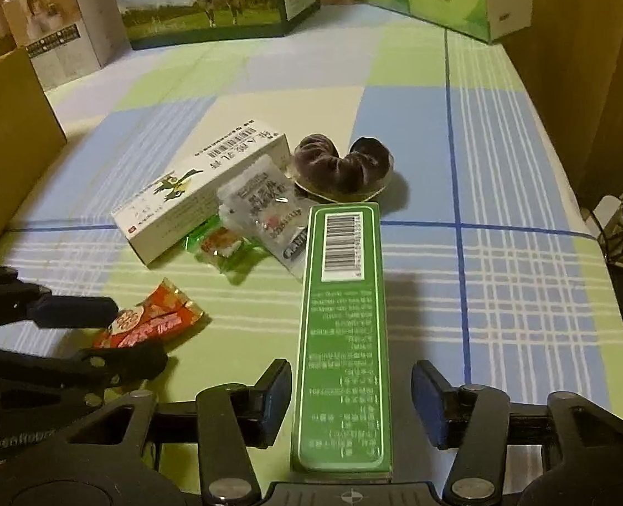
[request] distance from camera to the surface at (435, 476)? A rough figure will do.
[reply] 0.15 m from the camera.
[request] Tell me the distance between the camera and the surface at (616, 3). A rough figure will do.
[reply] It's about 0.43 m away.
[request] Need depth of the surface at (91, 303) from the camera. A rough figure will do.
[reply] Maybe 0.21 m.
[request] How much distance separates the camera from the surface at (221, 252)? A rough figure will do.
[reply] Roughly 0.24 m.
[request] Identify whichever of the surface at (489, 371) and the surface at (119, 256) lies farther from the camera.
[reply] The surface at (119, 256) is further away.
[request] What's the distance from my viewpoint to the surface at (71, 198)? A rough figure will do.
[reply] The depth is 0.33 m.
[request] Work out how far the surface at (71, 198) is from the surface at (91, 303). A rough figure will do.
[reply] I'd say 0.17 m.
